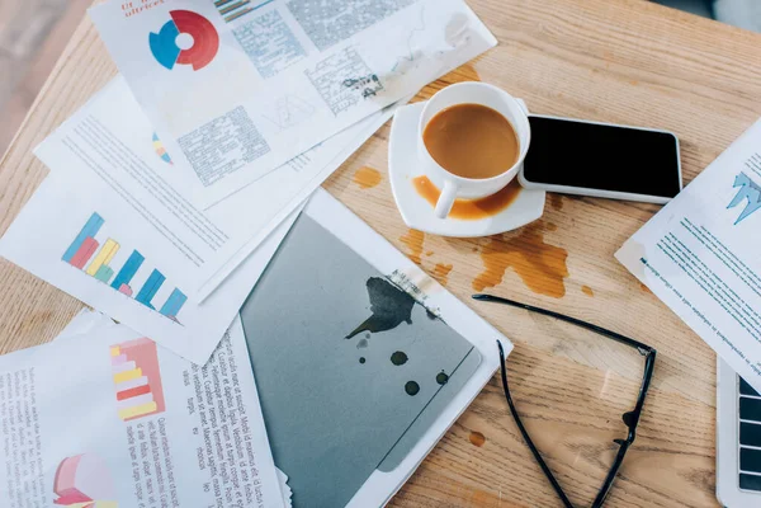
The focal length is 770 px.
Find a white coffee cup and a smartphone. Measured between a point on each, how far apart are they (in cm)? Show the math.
White coffee cup: pixel (452, 179), depth ≈ 60.1 cm
Smartphone: pixel (601, 160), depth ≈ 65.9 cm
Offset in the image plane ≈ 13.5 cm
Depth offset = 65.9 - 60.1 = 5.8 cm
Distance = √(offset in the image plane² + depth offset²) = √(13.5² + 5.8²) = 14.7 cm
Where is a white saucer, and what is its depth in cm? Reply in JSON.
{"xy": [424, 208], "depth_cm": 64.8}
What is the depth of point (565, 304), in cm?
64.8
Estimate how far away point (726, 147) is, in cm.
67.4
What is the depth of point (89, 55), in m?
0.688
